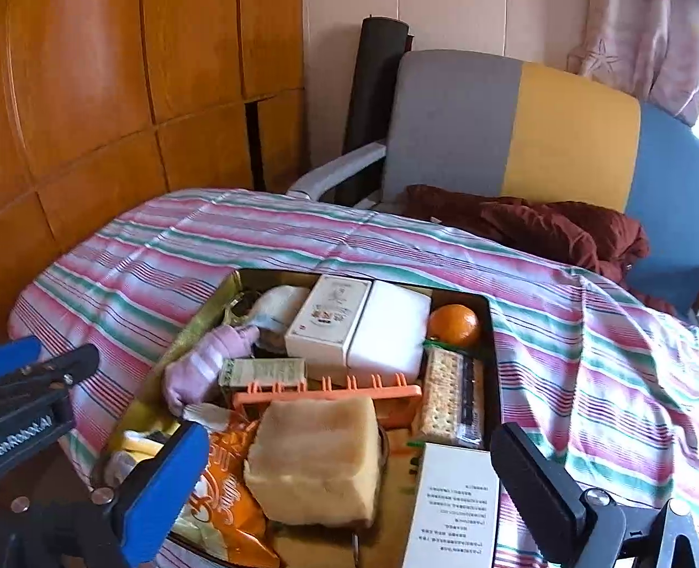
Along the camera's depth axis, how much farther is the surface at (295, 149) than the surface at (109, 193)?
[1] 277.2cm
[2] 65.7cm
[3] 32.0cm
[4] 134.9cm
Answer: [2]
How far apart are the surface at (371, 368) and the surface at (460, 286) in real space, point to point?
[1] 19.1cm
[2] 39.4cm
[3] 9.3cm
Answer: [1]
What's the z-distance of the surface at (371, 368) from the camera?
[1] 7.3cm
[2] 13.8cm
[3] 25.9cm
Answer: [3]
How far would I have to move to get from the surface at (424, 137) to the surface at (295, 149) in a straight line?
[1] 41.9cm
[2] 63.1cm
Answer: [2]
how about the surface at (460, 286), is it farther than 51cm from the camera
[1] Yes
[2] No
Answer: [2]
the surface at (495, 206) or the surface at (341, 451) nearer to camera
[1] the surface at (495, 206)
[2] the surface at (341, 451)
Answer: [2]
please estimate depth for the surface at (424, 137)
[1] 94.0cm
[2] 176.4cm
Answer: [1]
